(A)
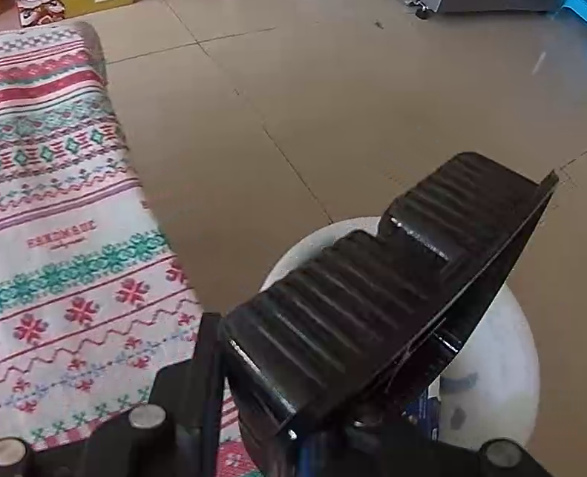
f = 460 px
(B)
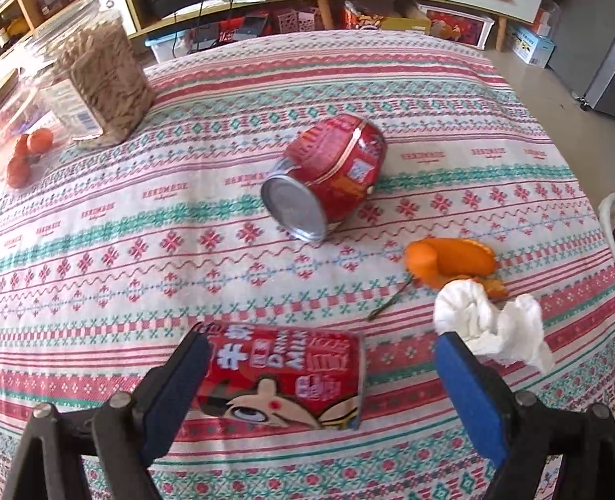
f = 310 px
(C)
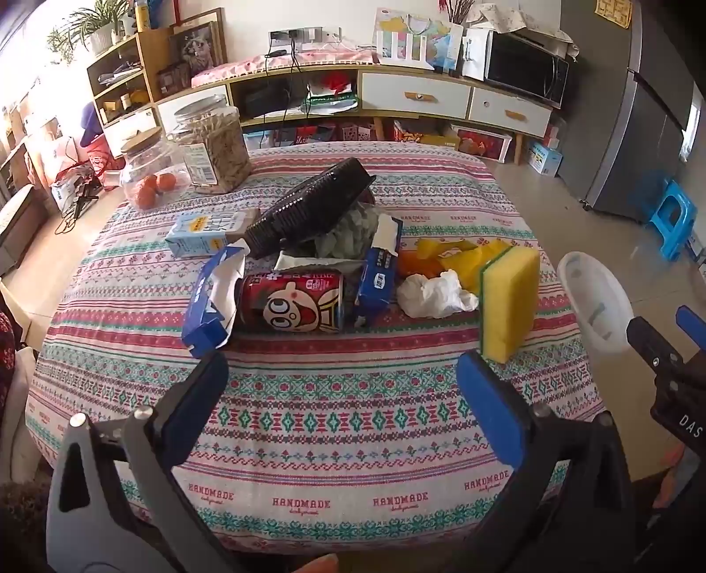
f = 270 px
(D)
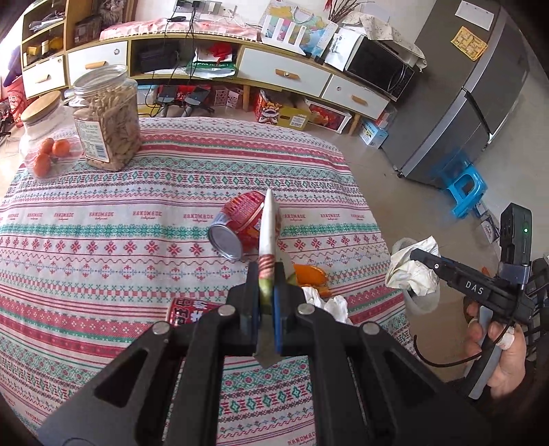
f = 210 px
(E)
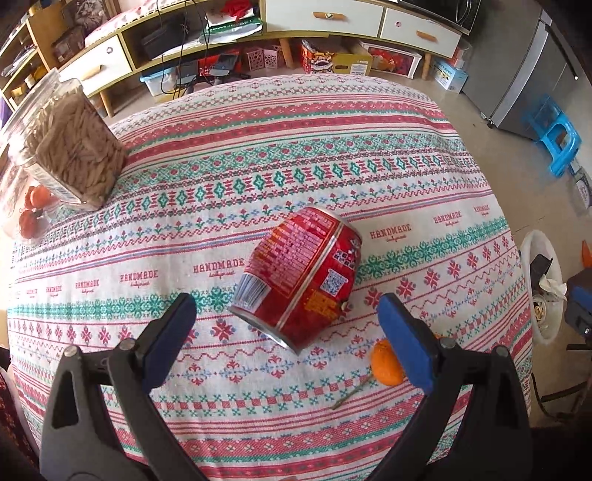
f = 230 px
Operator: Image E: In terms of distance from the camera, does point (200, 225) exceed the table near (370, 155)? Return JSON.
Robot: {"estimate": false}
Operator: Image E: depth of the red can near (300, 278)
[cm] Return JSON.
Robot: {"estimate_cm": 12.8}
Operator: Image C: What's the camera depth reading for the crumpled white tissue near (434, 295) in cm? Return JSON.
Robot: {"estimate_cm": 21.2}
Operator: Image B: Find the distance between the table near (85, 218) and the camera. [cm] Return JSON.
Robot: {"estimate_cm": 21.5}
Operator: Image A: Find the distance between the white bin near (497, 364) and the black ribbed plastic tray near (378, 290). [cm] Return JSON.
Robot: {"estimate_cm": 23.4}
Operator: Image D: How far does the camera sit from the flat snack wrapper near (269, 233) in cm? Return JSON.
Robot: {"estimate_cm": 12.3}
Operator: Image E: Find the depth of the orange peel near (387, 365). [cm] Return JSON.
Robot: {"estimate_cm": 11.1}
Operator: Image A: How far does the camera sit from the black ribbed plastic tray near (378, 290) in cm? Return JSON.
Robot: {"estimate_cm": 10.1}
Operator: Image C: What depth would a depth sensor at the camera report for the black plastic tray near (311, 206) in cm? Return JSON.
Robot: {"estimate_cm": 20.0}
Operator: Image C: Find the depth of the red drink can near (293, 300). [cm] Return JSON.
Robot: {"estimate_cm": 20.8}
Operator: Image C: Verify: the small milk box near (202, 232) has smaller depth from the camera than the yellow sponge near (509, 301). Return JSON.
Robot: {"estimate": false}
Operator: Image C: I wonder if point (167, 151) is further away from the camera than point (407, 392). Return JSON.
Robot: {"estimate": true}
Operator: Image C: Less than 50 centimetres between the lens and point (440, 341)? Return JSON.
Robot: {"estimate": true}
